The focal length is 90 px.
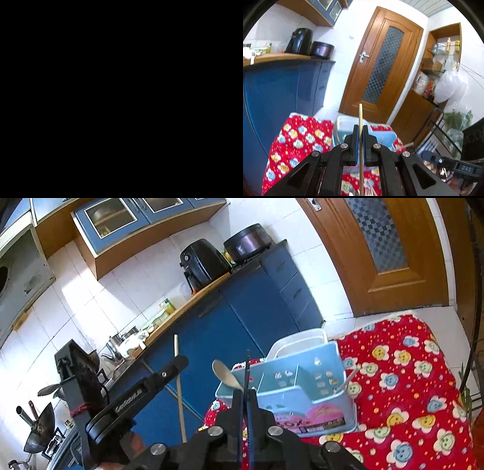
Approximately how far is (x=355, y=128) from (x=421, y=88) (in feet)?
4.122

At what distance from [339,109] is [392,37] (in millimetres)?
1446

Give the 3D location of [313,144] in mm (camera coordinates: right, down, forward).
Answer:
(-174, 147, 281)

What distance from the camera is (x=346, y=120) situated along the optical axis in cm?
37.2

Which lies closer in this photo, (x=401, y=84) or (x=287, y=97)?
(x=287, y=97)

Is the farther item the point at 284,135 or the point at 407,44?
the point at 407,44

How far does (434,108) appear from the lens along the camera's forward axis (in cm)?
42.4

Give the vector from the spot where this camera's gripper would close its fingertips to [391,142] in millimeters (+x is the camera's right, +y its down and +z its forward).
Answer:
(99, 93, 144)

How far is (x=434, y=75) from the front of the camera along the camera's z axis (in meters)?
0.894

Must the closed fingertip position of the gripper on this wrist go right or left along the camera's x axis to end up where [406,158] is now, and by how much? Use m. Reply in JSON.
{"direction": "right", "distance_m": 0.035}

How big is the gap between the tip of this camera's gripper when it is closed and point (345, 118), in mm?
250

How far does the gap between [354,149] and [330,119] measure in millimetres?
1332

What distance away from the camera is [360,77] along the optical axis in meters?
1.316

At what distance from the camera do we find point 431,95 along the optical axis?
0.874m

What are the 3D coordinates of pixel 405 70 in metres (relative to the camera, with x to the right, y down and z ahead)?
(0.677, -0.501, 1.266)

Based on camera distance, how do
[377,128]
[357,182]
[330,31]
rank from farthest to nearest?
[330,31] > [377,128] > [357,182]

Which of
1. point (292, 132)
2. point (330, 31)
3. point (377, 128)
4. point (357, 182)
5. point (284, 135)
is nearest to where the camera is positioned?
point (357, 182)

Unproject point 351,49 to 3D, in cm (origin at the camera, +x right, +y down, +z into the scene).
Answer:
(-14.1, -77.1, 117.3)

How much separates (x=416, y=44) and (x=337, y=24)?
1263 millimetres

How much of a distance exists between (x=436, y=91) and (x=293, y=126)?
952mm

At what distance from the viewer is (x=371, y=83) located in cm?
136.0

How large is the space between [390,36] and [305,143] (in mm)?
1511

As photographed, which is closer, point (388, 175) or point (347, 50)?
point (388, 175)

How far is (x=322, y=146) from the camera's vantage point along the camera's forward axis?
0.288 meters

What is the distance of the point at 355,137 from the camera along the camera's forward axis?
9.1 centimetres

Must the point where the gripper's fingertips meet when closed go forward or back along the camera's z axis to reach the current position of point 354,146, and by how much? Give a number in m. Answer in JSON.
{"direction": "back", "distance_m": 0.053}

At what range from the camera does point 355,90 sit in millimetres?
1393
